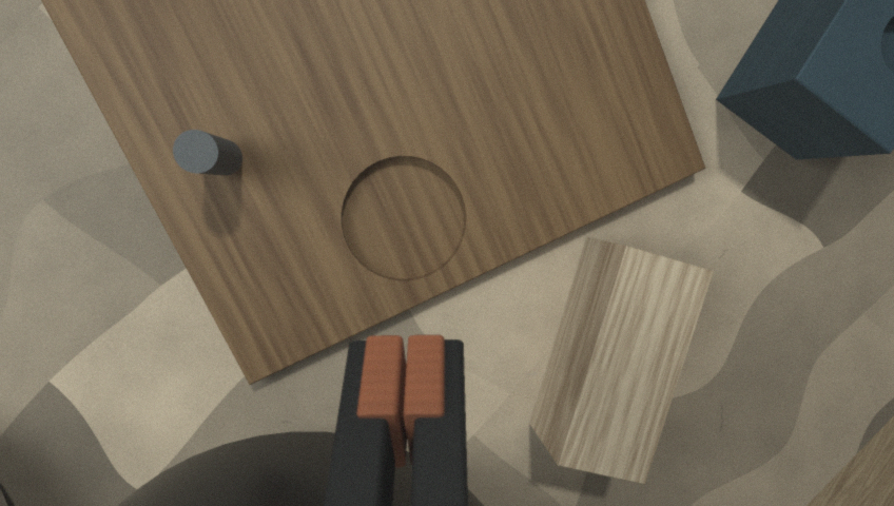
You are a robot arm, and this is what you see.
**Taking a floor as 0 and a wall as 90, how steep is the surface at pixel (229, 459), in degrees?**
84

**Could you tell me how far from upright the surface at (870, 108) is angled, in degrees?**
90

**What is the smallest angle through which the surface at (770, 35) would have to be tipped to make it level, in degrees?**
90

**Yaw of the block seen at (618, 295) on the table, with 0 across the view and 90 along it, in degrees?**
74

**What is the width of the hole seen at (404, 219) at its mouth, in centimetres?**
5

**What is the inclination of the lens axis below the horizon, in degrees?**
80

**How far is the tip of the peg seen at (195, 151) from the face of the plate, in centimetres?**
3

